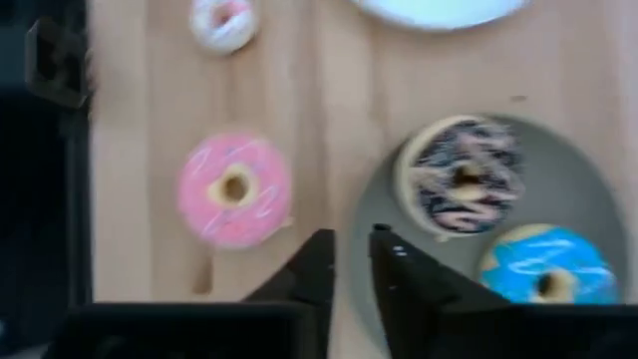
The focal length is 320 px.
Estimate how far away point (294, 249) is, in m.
0.240
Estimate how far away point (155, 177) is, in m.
0.246
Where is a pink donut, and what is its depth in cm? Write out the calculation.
Location: (233, 199)
Endpoints: (234, 134), (234, 247)
Size in the image = 247 - 134 = 113 px
True size ≈ 7.7 cm
Depth = focal length × true size / size in the image = 320 × 7.7 / 113 = 21.8 cm
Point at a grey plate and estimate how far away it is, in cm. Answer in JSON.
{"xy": [568, 200], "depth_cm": 23.3}
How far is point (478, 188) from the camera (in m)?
0.205
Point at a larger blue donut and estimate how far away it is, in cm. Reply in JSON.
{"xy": [554, 249], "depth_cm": 21.0}
